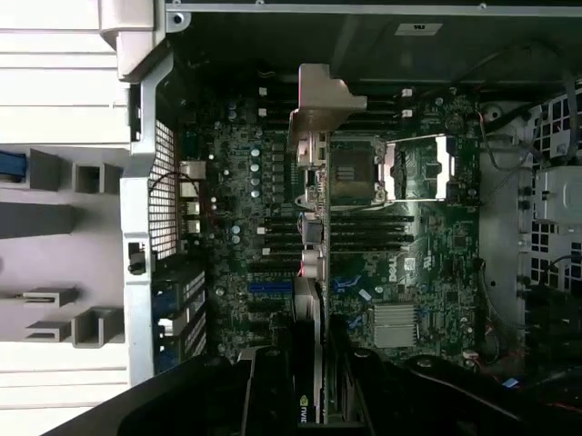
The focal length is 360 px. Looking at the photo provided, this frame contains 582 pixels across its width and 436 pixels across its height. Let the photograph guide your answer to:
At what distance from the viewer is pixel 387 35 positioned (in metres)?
0.27

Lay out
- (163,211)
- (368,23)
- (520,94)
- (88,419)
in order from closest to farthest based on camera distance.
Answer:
(88,419) < (368,23) < (163,211) < (520,94)

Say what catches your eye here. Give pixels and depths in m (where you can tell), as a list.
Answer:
- gpu [310,309]: 0.147 m
- card [303,412]
- CPU socket [363,172]: 0.365 m
- motherboard [427,236]: 0.371 m

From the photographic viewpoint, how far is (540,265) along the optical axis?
1.208 ft

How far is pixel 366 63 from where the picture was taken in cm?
31.8

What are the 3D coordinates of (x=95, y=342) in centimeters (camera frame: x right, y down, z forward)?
(-18.9, 11.7, 34.4)

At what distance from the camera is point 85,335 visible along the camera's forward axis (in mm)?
348

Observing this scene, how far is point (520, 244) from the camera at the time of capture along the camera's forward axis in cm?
38.8

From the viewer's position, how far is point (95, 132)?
0.38 meters

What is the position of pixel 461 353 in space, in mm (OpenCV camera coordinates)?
(181, 139, 376)

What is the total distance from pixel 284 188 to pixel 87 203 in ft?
0.68

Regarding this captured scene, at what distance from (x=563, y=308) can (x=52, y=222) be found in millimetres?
472

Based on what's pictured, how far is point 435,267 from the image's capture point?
0.37 meters

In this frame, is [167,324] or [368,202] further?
[368,202]

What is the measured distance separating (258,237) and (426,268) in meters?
0.18

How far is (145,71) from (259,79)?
0.480ft

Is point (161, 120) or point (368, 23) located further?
point (161, 120)

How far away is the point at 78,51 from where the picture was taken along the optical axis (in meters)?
0.37
